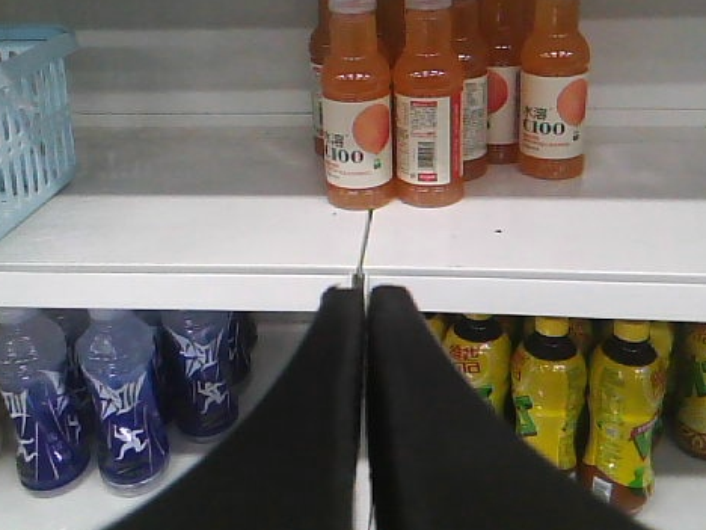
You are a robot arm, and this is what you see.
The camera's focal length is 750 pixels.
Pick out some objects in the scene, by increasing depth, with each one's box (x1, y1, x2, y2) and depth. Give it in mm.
1. yellow bottle: [510, 317, 587, 471], 674 mm
2. yellow bottle: [444, 314, 511, 415], 702 mm

